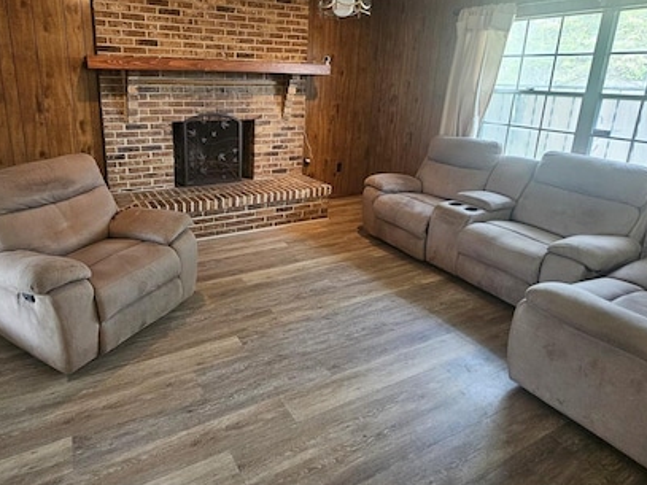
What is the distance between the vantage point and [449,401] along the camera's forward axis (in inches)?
87.4

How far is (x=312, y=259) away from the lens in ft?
11.7

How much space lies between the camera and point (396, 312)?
2926 millimetres

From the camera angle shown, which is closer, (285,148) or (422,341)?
(422,341)

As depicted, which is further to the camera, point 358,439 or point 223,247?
point 223,247

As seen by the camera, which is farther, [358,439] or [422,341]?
[422,341]

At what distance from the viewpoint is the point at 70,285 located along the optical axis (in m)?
1.95

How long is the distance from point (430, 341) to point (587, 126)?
2238 mm

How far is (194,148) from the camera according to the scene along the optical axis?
4037mm

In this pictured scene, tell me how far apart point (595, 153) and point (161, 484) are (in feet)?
12.1

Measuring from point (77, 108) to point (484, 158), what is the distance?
11.7 ft

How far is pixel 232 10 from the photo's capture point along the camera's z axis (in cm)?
380

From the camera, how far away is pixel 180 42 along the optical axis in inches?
142

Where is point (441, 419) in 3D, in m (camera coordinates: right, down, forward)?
(0.51, 0.78, 2.11)

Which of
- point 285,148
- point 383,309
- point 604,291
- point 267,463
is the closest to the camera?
point 267,463

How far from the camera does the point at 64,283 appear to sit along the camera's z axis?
1.91 metres

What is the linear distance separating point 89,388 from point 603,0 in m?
4.21

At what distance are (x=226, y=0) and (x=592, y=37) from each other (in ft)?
10.1

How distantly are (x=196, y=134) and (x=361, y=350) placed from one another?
268 centimetres

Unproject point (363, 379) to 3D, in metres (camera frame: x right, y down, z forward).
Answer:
(0.18, 0.68, 2.30)

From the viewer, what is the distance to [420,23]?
4.45m

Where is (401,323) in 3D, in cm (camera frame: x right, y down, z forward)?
(46, 48, 281)

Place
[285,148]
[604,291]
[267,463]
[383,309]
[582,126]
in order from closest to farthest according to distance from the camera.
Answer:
[267,463], [604,291], [383,309], [582,126], [285,148]
